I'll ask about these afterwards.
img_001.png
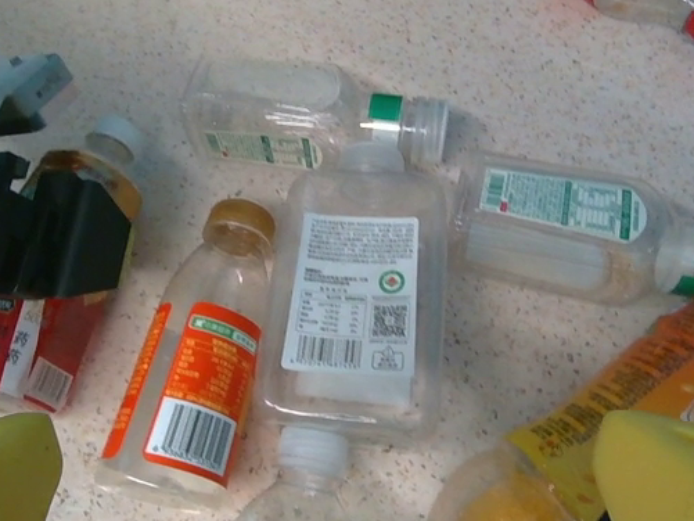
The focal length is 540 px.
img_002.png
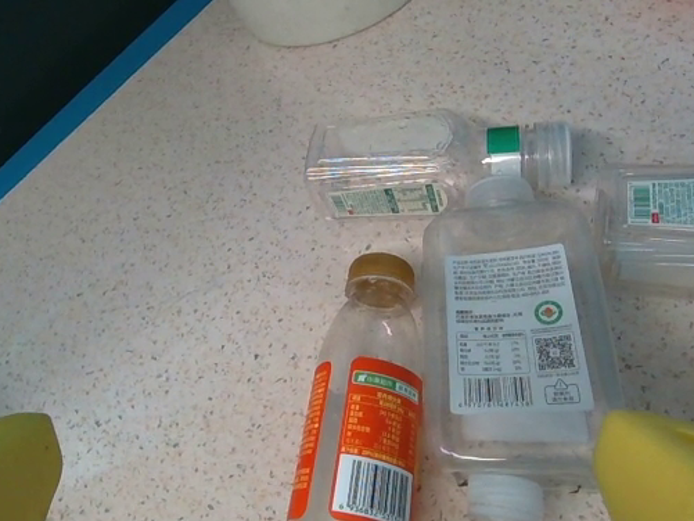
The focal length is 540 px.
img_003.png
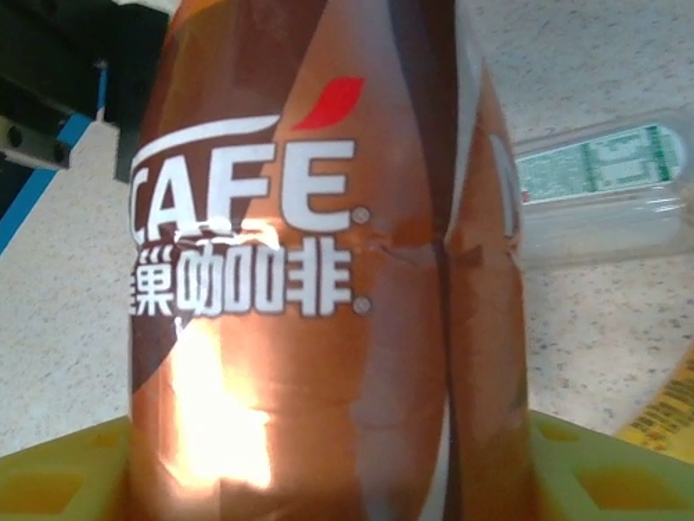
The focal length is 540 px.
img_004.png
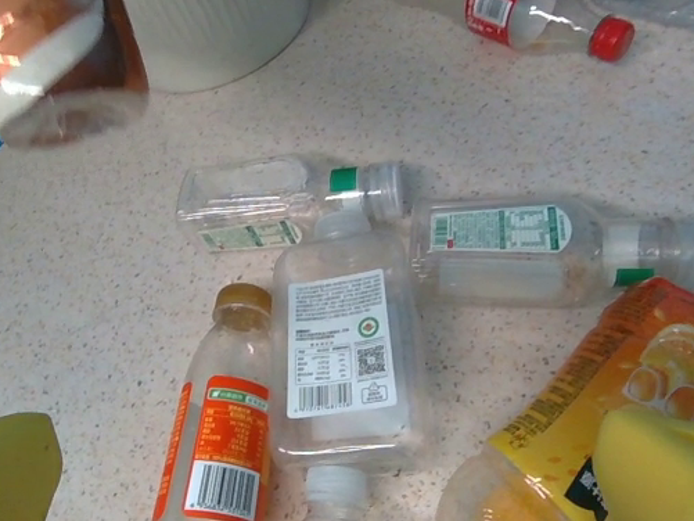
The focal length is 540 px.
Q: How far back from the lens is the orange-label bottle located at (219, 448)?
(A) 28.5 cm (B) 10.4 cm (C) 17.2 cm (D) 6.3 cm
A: A
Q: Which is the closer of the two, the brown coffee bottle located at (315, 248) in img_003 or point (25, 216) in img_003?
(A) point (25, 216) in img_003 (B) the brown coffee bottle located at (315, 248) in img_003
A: B
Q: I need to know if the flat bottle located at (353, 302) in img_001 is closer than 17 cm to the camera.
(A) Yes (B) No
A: B
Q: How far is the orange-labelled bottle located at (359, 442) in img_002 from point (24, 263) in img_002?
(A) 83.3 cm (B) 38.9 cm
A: B
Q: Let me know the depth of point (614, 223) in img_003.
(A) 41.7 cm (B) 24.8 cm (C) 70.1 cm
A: B
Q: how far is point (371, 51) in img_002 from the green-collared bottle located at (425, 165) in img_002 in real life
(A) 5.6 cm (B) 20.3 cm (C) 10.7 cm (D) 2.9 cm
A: B
